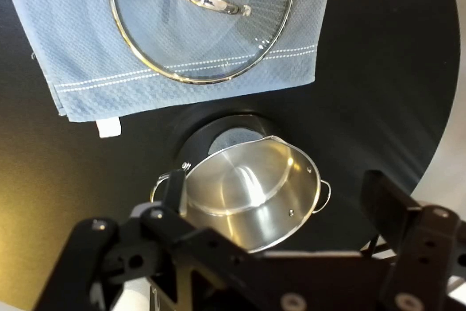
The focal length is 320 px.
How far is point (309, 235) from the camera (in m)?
0.799
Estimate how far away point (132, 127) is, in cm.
54.2
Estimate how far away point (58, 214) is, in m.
0.618
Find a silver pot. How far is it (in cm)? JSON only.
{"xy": [253, 185], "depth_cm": 65.1}
